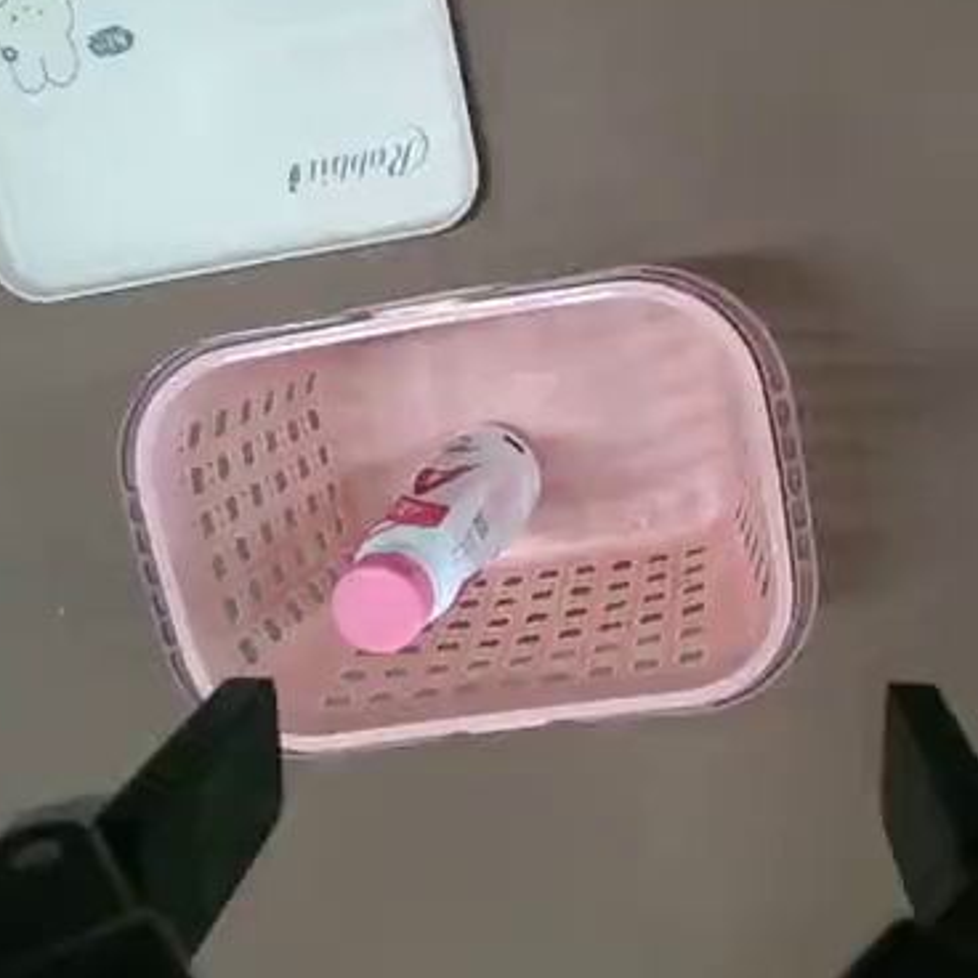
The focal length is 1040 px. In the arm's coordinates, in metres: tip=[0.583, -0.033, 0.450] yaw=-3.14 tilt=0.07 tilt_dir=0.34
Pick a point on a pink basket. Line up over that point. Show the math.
Pink basket: pixel (652, 588)
Spot straight below the gripper: (694, 334)
Error right in the picture: about -0.021 m
Error up in the picture: about -0.133 m
Picture right, in the arm's axes = (cos(yaw), sin(yaw)) = (cos(-3.14), sin(-3.14)) = (-1.000, -0.002)
Picture up, in the arm's axes = (-sin(yaw), cos(yaw)) = (0.002, -1.000)
Move = error right * picture right + error up * picture up = -0.021 * (-1.000, -0.002) + (-0.133) * (0.002, -1.000) = (0.021, 0.133) m
Goal = tip + move = (0.583, -0.033) + (0.021, 0.133) = (0.604, 0.100) m
Length of the move = sqrt(0.021^2 + 0.133^2) = 0.135 m
Lined up before the move (within 0.02 m)? 0.135 >= 0.02, so no
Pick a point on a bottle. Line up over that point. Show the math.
Bottle: pixel (469, 500)
Spot straight below the gripper: (694, 334)
Error right in the picture: about -0.104 m
Error up in the picture: about -0.067 m
Picture right, in the arm's axes = (cos(yaw), sin(yaw)) = (cos(-3.14), sin(-3.14)) = (-1.000, -0.002)
Picture up, in the arm's axes = (-sin(yaw), cos(yaw)) = (0.002, -1.000)
Move = error right * picture right + error up * picture up = -0.104 * (-1.000, -0.002) + (-0.067) * (0.002, -1.000) = (0.104, 0.067) m
Goal = tip + move = (0.583, -0.033) + (0.104, 0.067) = (0.687, 0.034) m
Length of the move = sqrt(0.104^2 + 0.067^2) = 0.124 m
Lined up before the move (within 0.02 m)? 0.124 >= 0.02, so no
